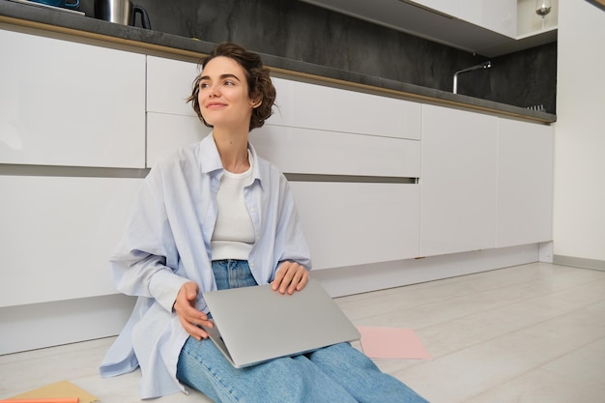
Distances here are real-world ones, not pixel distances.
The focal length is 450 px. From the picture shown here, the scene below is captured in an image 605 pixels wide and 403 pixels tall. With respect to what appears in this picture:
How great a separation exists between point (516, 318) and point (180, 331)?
127 cm

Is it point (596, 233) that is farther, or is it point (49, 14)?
point (596, 233)

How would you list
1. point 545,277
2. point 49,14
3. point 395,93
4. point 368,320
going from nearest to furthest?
point 49,14 < point 368,320 < point 395,93 < point 545,277

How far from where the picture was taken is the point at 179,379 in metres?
1.09

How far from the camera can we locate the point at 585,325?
1606mm

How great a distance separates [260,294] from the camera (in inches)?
43.8

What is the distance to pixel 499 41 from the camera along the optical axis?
3160 mm

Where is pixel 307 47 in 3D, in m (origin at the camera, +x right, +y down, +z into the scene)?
(0.03, -0.85, 2.49)

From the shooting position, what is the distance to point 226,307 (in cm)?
103

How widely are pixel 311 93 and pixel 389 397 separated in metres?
1.20

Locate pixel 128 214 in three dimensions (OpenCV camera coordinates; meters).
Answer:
(-0.53, 0.04, 1.37)

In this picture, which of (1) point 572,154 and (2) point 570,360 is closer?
(2) point 570,360

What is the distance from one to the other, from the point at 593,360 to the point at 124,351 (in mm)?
1307

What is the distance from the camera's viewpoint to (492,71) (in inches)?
135

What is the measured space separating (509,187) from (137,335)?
7.41 feet

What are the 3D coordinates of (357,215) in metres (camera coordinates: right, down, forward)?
(0.23, 0.06, 1.92)

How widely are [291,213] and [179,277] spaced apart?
0.44m

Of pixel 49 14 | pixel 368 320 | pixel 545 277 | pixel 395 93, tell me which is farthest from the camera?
pixel 545 277

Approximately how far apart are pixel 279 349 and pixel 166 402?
0.30m

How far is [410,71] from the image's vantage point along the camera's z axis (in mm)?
2982

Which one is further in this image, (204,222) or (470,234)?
(470,234)

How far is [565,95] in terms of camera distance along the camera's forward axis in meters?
2.82

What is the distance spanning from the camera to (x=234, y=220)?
1258 mm
